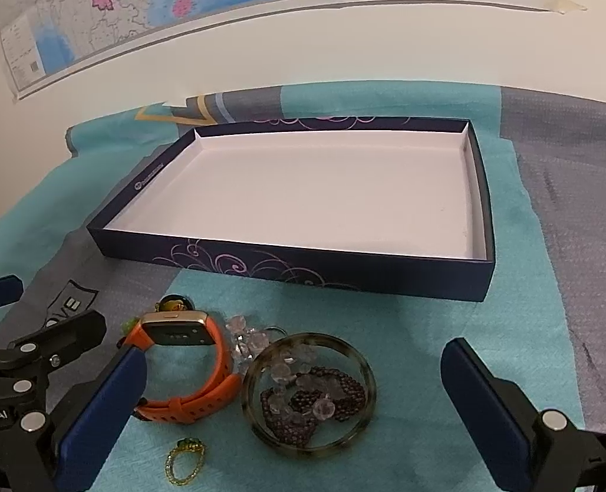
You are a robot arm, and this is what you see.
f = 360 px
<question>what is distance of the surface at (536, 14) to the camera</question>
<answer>0.263 meters</answer>
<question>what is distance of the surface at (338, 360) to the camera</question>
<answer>0.177 meters</answer>
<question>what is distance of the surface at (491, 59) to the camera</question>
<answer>0.317 meters</answer>
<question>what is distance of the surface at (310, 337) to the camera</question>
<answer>0.177 meters</answer>
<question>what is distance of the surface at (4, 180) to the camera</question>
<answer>0.795 meters</answer>
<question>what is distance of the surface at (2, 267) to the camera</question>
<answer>0.303 meters</answer>
